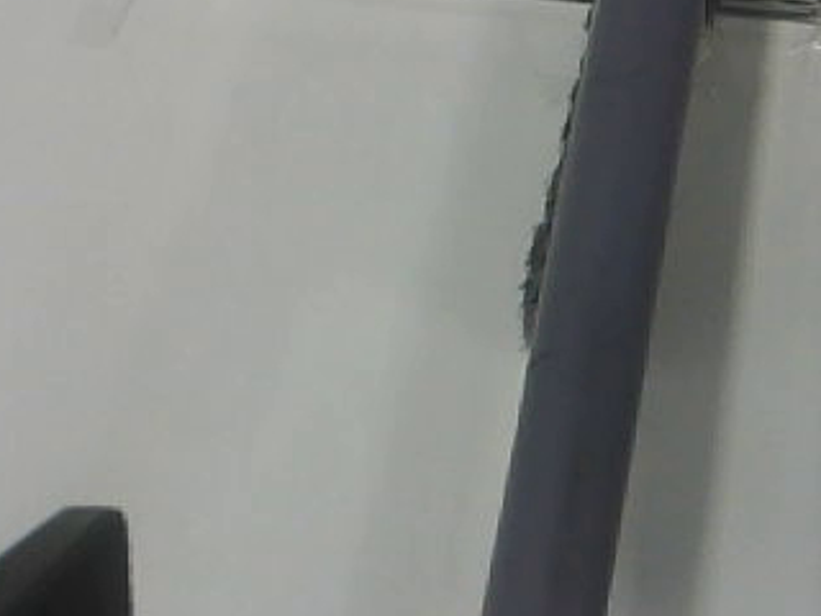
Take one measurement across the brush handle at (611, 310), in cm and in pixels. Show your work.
Physical span ≈ 2.6 cm
Opposite edges: (542, 298), (651, 317)
Apparent span = √((651 - 542)² + (317 - 298)²) = 111 px
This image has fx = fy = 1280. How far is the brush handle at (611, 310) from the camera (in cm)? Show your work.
Depth = focal length × physical span / apparent span = 1280 × 2.6 / 111 = 30.0 cm
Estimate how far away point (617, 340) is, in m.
0.300
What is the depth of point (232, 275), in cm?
42.4
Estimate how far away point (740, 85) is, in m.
0.425
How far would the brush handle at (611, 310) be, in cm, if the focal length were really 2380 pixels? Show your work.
Depth = focal length × physical span / apparent span = 2380 × 2.6 / 111 = 55.7 cm
